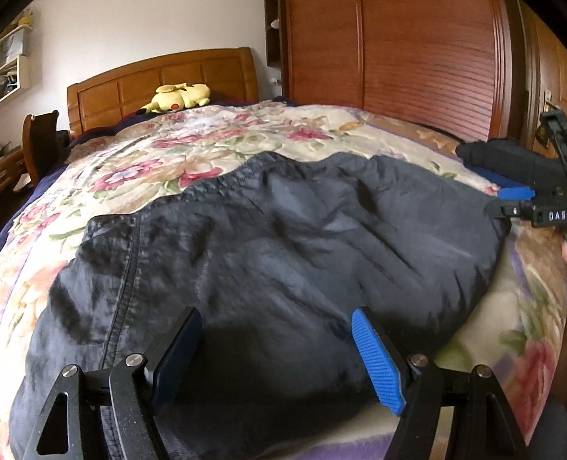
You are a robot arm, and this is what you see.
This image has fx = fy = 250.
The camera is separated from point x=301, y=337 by 12.8 centimeters.
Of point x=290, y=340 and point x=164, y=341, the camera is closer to point x=164, y=341.
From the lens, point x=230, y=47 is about 147.3 centimeters away.
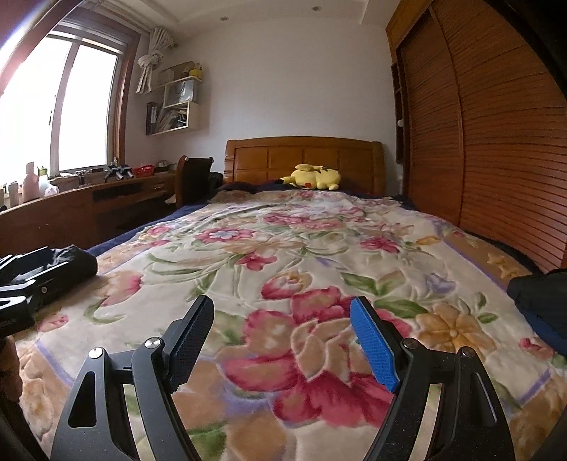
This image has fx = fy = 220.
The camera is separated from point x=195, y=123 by 179.5 centimeters.
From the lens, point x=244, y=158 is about 185.7 centimeters away.
